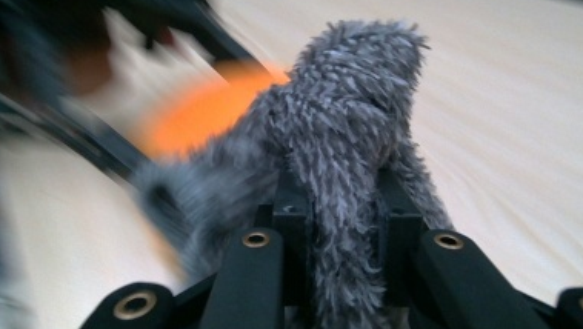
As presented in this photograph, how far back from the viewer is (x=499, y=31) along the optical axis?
35.6cm

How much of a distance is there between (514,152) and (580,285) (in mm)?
98

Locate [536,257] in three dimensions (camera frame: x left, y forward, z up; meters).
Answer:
(-0.138, 0.185, -0.053)

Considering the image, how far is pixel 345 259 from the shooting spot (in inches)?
2.86

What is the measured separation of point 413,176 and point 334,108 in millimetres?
33

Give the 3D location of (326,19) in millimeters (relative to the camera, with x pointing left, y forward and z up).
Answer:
(-43, 404, 177)

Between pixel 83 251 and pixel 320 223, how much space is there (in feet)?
0.64

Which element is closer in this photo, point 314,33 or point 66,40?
point 66,40

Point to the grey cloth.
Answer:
(343, 162)

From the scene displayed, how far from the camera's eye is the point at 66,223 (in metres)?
0.23

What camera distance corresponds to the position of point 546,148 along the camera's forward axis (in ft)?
0.78

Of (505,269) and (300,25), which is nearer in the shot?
(505,269)

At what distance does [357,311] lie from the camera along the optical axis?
0.231 feet

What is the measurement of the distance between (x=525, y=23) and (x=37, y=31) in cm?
44.3

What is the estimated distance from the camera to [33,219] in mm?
231

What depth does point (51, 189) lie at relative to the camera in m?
0.25

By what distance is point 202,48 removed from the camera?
0.18 meters

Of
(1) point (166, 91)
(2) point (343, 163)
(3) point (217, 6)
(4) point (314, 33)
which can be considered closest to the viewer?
(2) point (343, 163)

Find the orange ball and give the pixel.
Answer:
[197, 111]
